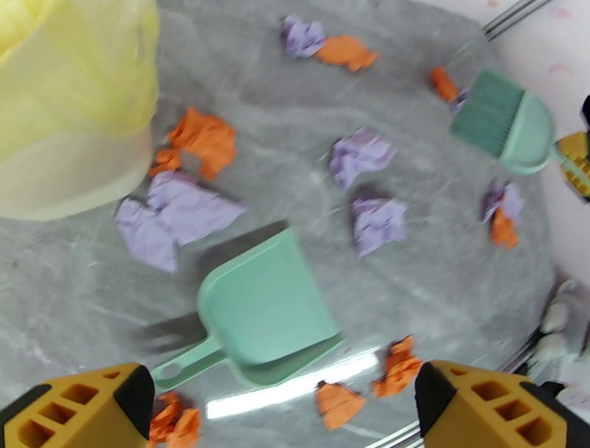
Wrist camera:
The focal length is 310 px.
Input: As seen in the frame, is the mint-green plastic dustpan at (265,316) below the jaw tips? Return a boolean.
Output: false
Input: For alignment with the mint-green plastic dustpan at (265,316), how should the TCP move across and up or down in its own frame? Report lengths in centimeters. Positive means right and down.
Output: -2.6, +14.7
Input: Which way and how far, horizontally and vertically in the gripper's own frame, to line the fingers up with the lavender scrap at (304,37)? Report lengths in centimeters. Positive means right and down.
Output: +2.1, -15.0
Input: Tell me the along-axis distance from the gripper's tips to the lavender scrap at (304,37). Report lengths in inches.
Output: 14.6
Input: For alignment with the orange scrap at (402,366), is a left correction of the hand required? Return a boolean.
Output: false
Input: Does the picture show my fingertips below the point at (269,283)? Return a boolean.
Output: true
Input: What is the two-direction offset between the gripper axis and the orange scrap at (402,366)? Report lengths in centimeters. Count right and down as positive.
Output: +14.2, +22.4
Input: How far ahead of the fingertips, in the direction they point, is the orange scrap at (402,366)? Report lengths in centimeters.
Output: 16.7
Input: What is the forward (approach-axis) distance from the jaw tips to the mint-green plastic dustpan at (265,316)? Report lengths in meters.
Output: 0.190
